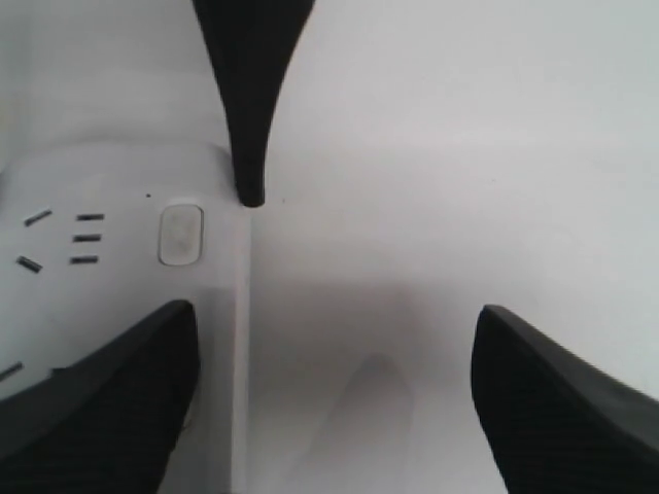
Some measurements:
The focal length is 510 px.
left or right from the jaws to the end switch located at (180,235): left
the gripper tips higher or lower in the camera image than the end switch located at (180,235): lower
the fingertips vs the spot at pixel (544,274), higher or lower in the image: lower
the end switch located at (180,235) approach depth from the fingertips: 0.02 meters
